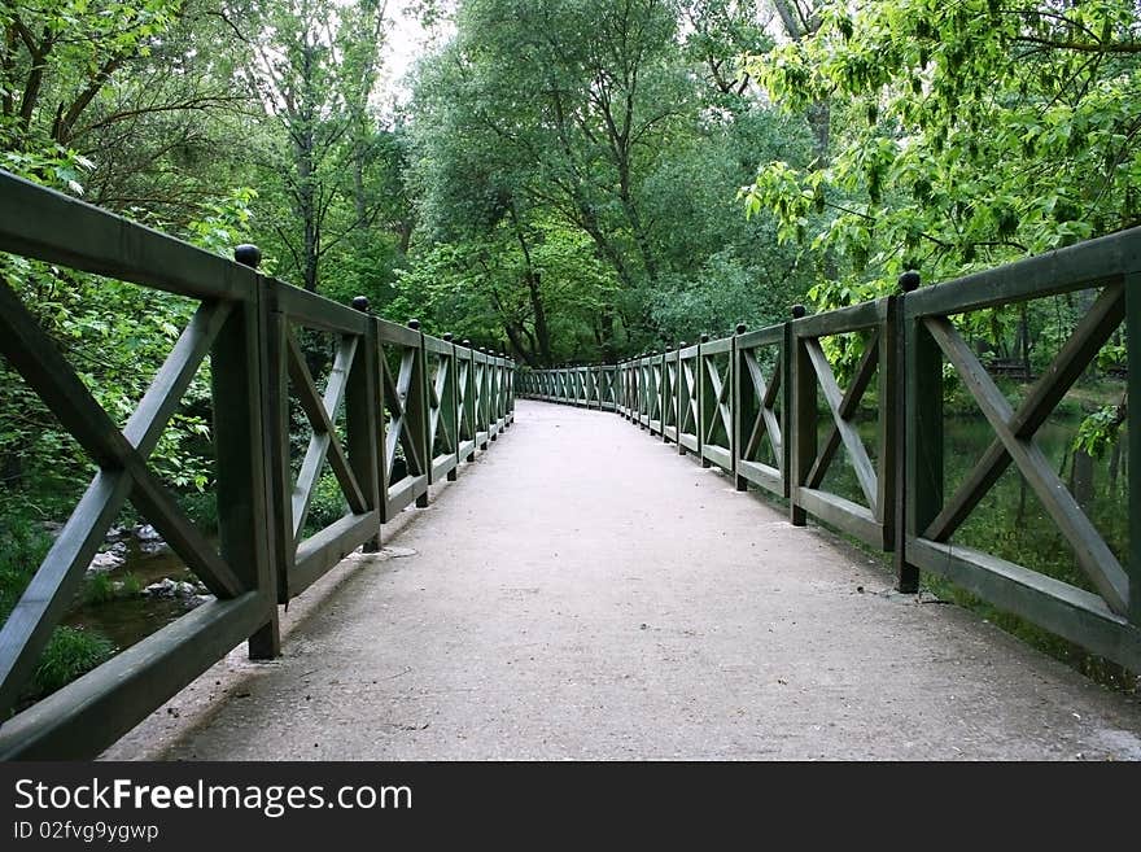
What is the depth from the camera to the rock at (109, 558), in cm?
763.3
